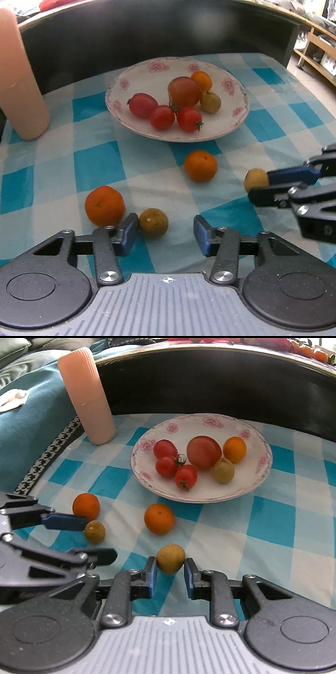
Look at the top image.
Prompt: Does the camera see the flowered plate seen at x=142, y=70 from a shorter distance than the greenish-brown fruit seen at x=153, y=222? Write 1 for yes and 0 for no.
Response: 0

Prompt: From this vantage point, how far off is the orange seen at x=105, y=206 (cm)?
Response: Around 14.7 cm

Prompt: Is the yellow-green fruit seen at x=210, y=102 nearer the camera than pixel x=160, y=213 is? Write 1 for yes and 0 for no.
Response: 0

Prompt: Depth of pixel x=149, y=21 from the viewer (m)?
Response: Around 0.238 m

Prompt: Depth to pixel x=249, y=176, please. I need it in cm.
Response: Around 15.7 cm

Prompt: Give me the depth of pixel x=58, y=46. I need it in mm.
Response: Around 216 mm

